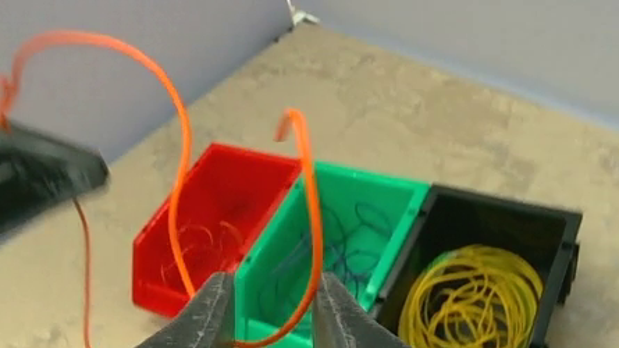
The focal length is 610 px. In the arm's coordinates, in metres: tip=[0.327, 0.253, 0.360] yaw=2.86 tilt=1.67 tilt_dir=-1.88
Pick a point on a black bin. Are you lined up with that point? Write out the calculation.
Black bin: pixel (465, 217)
Where the gripper would land if it went straight down: below the image
Gap right in the image ~ 0.084 m
Gap up in the image ~ 0.267 m
Image right, in the arm's axes = (cos(yaw), sin(yaw)) = (cos(2.86), sin(2.86)) = (-0.961, 0.278)
Image up, in the arm's axes = (-sin(yaw), cos(yaw)) = (-0.278, -0.961)
Move = gap right * image right + gap up * image up = 0.084 * (-0.961, 0.278) + 0.267 * (-0.278, -0.961) = (-0.155, -0.233) m
Target = tip + move = (0.327, 0.253) + (-0.155, -0.233) = (0.172, 0.020) m
Distance to move = sqrt((-0.155)**2 + (-0.233)**2) = 0.280 m
Lined up (within 0.02 m)? 0.280 >= 0.02, so no
